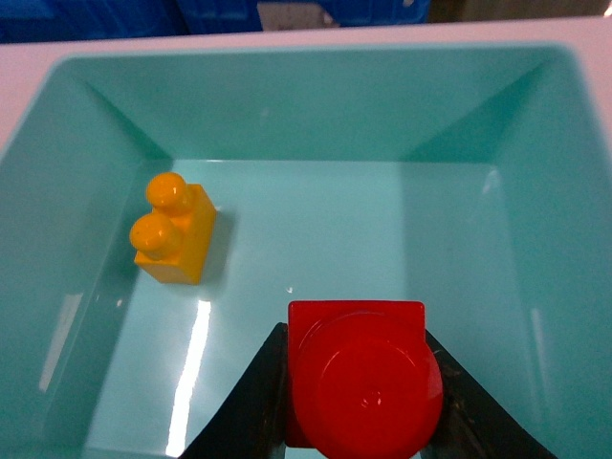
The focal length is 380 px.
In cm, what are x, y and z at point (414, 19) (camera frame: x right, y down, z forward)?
(12.2, -25.9, 45.0)

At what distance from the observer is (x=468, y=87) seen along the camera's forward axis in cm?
23.9

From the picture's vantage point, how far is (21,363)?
21.9cm

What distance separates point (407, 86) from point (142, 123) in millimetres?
192

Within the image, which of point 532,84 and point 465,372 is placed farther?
point 532,84

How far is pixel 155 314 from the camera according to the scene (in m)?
0.264

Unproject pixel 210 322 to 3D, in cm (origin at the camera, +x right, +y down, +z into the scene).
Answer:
(-6.7, 5.6, 25.8)

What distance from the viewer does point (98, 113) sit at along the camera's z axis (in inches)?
10.68

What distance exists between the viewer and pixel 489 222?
0.885 feet

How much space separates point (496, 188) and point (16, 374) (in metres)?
0.327

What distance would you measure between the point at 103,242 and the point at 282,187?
137 millimetres

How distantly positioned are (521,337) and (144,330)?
24.2cm

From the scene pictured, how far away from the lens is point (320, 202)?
0.953 feet

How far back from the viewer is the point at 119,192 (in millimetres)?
297

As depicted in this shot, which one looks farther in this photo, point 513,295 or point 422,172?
point 422,172

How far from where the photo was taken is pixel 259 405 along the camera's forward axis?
0.068m
